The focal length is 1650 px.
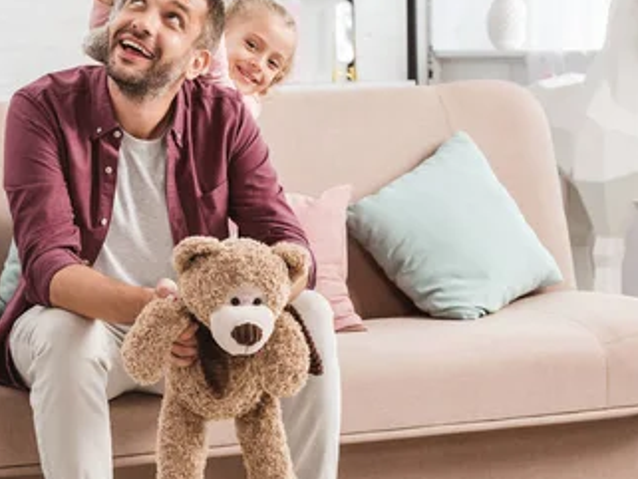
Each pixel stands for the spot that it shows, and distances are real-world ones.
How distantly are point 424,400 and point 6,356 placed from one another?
72 centimetres

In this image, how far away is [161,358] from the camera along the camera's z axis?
7.74ft

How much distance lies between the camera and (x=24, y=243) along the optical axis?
8.40 ft

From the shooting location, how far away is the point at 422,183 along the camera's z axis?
3.37m

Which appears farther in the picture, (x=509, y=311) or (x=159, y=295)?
(x=509, y=311)

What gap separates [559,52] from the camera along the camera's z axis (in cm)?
565

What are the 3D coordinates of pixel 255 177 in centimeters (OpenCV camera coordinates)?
(-11, -10, 276)

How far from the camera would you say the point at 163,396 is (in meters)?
2.51

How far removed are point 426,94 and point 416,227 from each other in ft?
1.32

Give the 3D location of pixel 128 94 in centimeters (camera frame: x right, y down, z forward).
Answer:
(-31, -23, 266)

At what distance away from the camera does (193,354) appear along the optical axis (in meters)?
2.39

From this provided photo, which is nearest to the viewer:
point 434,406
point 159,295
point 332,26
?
point 159,295

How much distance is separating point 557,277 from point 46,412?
1332mm

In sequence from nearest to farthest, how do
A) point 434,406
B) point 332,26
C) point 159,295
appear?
point 159,295
point 434,406
point 332,26

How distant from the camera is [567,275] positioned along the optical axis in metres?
3.52

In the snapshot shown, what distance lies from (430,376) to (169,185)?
1.86ft

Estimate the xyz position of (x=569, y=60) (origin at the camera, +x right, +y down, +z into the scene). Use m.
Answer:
(0.86, -0.61, 5.70)

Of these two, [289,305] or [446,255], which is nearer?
[289,305]

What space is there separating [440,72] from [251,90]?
2963mm

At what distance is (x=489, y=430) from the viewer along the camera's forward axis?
299 centimetres

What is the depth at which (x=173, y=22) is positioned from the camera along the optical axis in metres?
2.65

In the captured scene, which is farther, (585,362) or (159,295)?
(585,362)

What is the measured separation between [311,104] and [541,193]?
1.77ft
